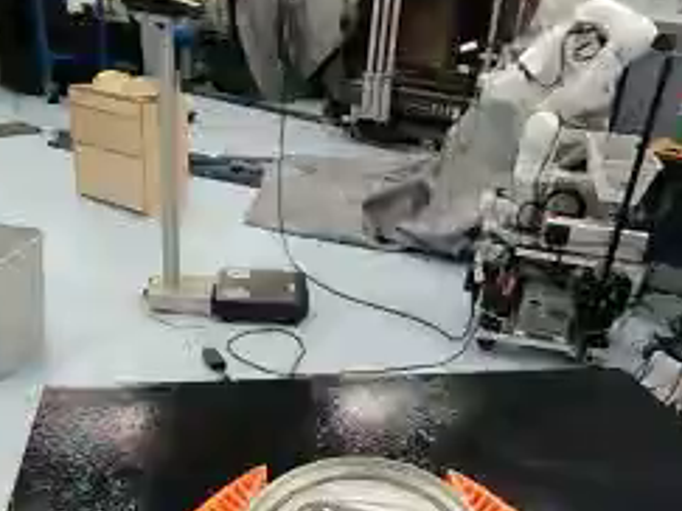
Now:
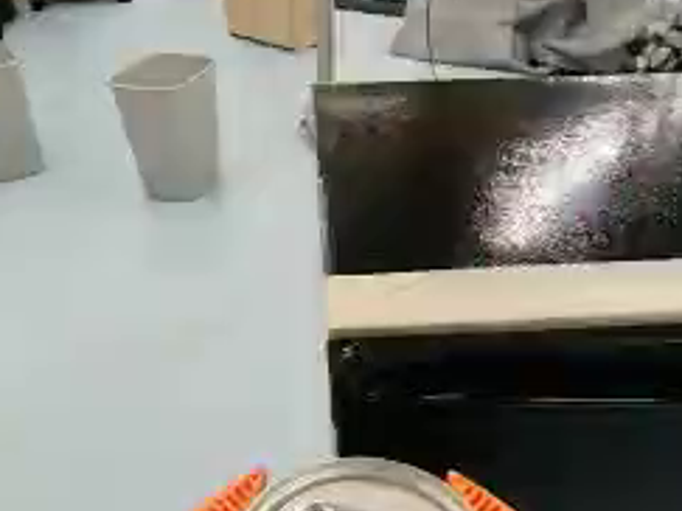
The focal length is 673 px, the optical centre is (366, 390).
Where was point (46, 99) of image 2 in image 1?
out of view
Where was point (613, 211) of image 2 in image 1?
out of view
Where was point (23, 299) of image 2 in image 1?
out of view
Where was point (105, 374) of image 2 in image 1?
out of view
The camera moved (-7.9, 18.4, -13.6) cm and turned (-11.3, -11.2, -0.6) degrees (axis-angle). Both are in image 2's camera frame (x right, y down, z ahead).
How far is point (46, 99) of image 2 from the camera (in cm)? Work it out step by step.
In image 1: out of view, so can't triangulate
Estimated depth ≈ 298.7 cm
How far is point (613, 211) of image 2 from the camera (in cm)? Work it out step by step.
In image 1: out of view, so can't triangulate
Estimated depth ≈ 44.1 cm
